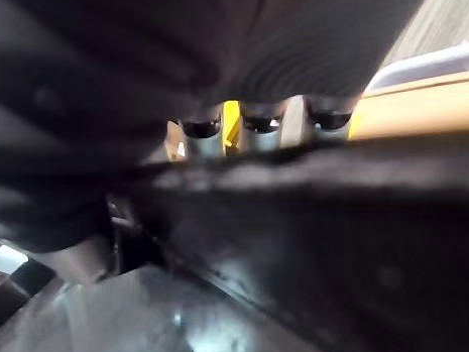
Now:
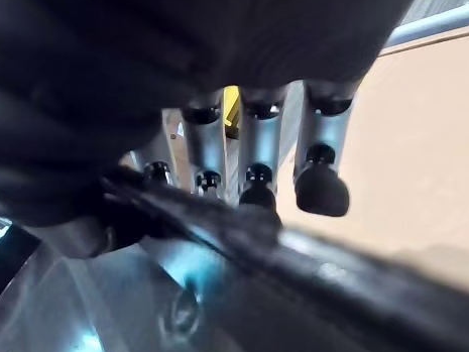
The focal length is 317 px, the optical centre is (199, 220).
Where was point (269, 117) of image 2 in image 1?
on the gripper
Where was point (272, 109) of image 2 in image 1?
on the gripper
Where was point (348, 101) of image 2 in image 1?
on the gripper
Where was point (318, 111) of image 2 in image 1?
on the gripper
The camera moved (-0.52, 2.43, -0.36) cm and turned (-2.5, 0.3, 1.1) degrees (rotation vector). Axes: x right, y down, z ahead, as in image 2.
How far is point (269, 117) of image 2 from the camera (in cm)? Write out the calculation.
In image 1: it moves with the camera, so can't triangulate
Depth ≈ 11.6 cm
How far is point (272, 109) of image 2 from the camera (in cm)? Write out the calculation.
In image 1: it moves with the camera, so can't triangulate
Depth ≈ 11.2 cm
